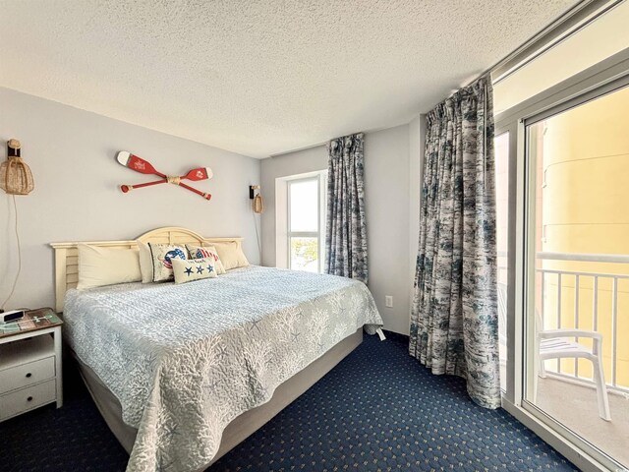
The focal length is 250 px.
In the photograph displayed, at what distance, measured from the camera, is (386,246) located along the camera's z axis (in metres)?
2.88

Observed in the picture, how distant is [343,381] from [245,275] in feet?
4.66

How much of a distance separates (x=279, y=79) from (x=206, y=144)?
187 cm

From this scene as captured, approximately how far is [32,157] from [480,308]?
3.67 m

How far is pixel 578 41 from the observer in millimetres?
1370

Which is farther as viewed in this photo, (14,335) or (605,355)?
(605,355)

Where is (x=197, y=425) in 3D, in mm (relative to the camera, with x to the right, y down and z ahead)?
(-494, 796, 1064)

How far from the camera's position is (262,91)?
80.7 inches

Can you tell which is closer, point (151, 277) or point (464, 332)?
point (464, 332)

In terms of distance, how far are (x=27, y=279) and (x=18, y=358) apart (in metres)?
0.76

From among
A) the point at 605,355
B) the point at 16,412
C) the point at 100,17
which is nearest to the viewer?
the point at 100,17

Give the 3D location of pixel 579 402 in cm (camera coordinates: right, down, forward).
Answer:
(181, 114, 173)

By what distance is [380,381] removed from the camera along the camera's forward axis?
199 cm

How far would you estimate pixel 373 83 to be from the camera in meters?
1.93

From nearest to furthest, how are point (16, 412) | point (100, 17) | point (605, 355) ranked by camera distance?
point (100, 17) → point (16, 412) → point (605, 355)

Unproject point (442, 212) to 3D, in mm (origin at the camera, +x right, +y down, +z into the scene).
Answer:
(1044, -188, 2059)

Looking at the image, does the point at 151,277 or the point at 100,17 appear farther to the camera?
the point at 151,277

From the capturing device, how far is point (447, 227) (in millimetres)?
2020

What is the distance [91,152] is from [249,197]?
188 centimetres

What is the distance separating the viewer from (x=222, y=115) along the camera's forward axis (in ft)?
8.11

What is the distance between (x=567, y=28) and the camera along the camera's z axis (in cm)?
132

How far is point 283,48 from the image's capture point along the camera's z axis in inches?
61.2

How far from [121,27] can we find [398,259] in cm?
280
